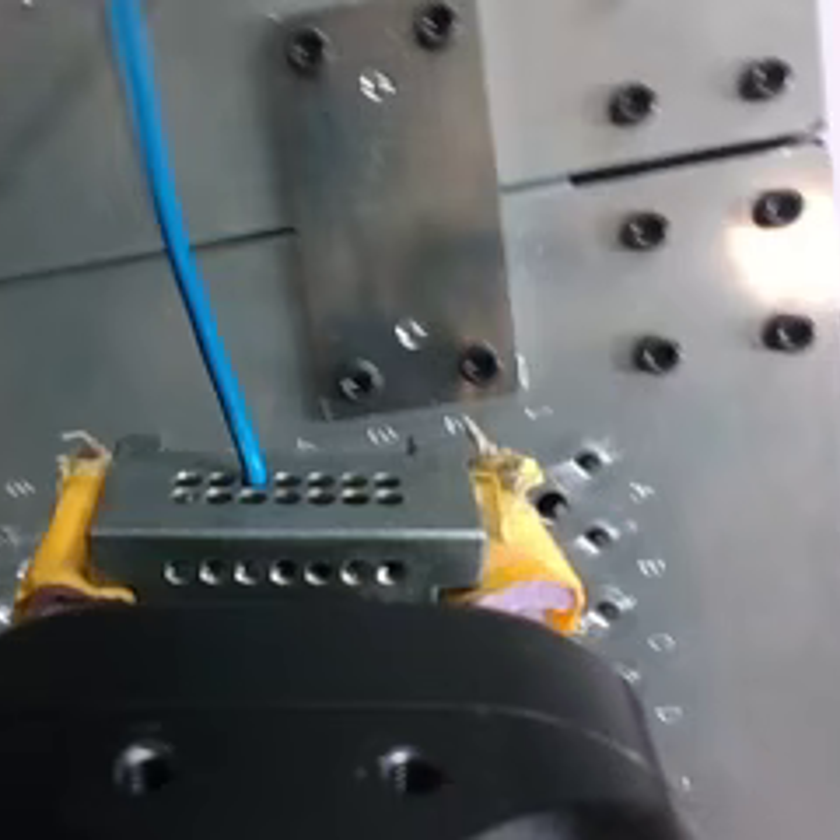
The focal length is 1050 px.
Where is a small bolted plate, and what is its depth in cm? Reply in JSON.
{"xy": [383, 99], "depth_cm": 27.5}
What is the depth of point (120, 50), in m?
0.269
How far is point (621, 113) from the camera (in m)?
0.267
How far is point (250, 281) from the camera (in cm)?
28.3
